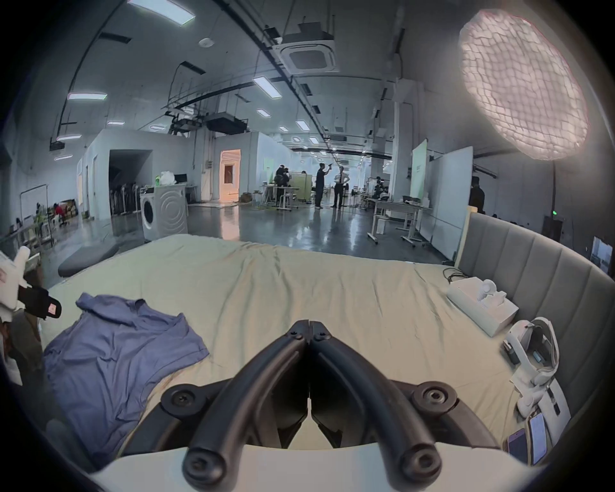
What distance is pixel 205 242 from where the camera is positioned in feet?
3.33

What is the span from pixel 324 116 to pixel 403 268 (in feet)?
25.36

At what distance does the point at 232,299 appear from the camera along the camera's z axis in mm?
529

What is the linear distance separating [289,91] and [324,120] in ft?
7.14

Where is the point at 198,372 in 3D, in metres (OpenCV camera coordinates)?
(-0.220, 0.256, 0.269)

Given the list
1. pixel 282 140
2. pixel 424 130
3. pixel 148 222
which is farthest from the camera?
pixel 282 140

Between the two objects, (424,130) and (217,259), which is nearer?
(217,259)

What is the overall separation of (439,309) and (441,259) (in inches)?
101.53

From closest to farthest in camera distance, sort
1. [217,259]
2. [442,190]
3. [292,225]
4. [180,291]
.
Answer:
[180,291]
[217,259]
[442,190]
[292,225]

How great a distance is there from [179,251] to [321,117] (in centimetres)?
779.2

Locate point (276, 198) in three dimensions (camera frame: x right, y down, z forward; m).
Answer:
(-1.055, -1.642, 6.072)

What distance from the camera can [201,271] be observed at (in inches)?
26.35

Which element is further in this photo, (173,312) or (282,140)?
(282,140)

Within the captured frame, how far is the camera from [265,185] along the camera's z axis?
20.849 feet

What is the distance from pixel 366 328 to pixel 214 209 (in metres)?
6.00

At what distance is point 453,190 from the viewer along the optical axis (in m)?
2.24

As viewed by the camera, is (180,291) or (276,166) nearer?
(180,291)

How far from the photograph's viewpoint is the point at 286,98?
17.391 ft

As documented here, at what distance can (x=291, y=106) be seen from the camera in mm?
5717

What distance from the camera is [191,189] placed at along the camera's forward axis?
6.31 meters

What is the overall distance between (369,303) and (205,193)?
25.944ft

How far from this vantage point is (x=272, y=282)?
2.147 feet

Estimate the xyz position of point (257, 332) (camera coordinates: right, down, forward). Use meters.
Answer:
(-0.125, 0.215, 0.410)
